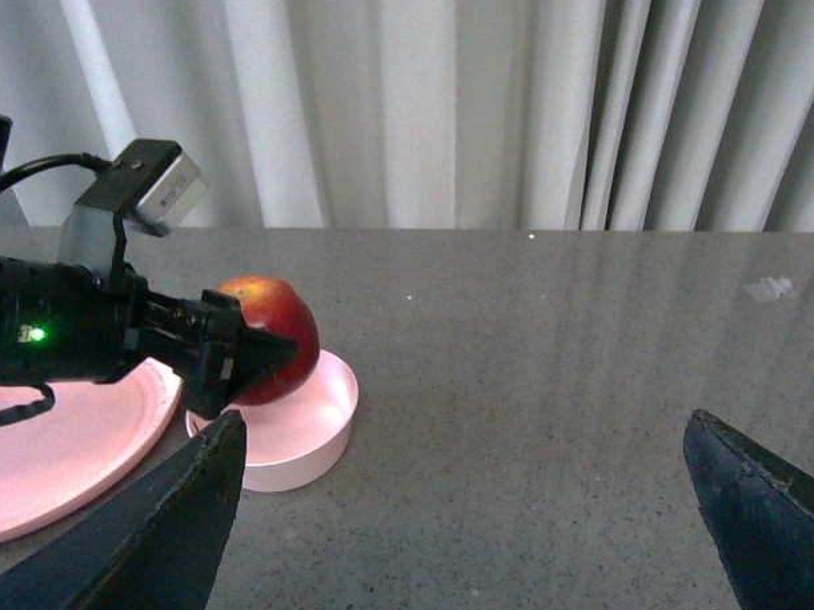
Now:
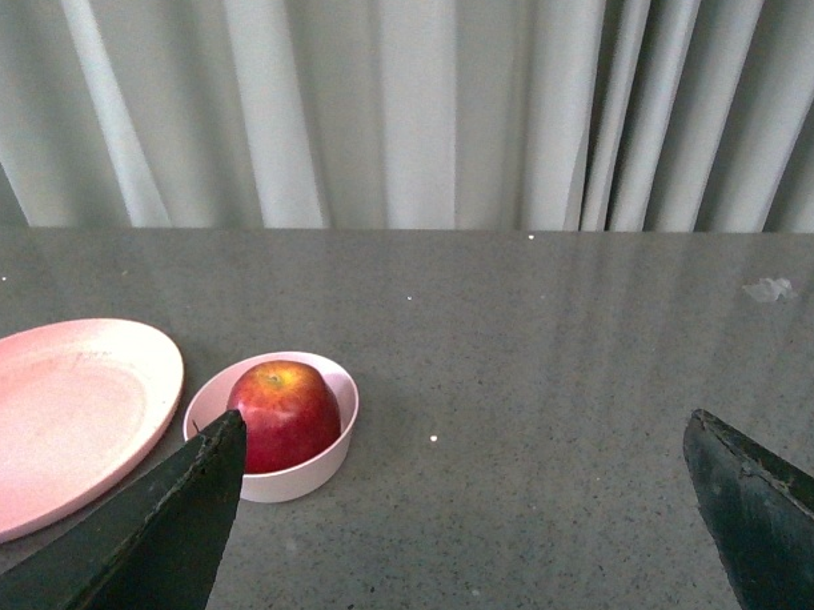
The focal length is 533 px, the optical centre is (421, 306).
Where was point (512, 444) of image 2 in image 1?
[512, 443]
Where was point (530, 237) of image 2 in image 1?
[531, 236]
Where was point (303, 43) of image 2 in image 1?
[302, 42]
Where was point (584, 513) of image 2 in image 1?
[584, 513]
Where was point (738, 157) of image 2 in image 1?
[739, 157]
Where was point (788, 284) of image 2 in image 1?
[788, 283]
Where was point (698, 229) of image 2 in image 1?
[699, 228]
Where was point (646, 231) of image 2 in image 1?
[647, 230]
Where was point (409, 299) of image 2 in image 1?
[409, 298]
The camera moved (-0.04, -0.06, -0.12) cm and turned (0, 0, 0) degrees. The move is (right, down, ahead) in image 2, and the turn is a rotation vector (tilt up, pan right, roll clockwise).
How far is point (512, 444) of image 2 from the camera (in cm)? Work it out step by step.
Same point in image 1: (512, 443)
Lens distortion: small
With the camera's turn undone = (512, 443) rotated by (0, 0, 0) degrees = (512, 443)
Disparity in y = 443 - 444 = -1 px, too small to triangulate
Estimated depth ≈ 40.1 cm
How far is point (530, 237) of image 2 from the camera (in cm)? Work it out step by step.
Same point in image 1: (531, 236)
Lens distortion: small
With the camera's turn undone = (531, 236) rotated by (0, 0, 0) degrees = (531, 236)
Disparity in x = 531 - 530 = 1 px, too small to triangulate
Estimated depth ≈ 72.6 cm
